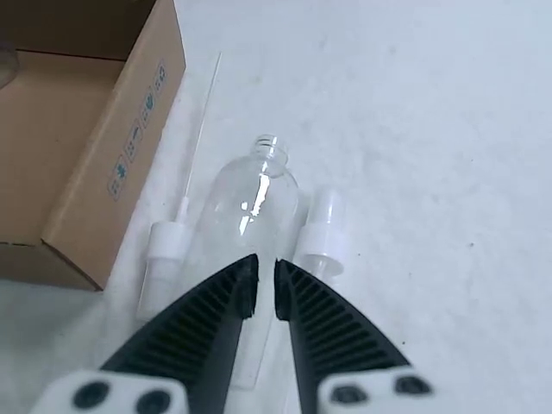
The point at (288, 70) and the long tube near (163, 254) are 0.161 m apart.
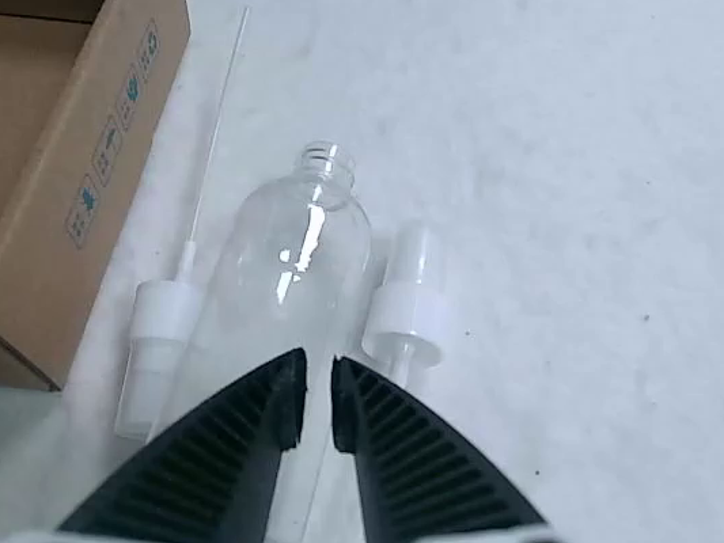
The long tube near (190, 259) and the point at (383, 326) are 0.072 m apart.
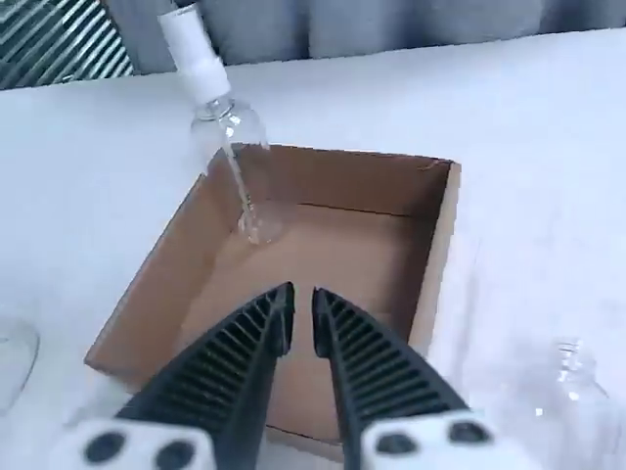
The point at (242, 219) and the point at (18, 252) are 0.227 m apart.
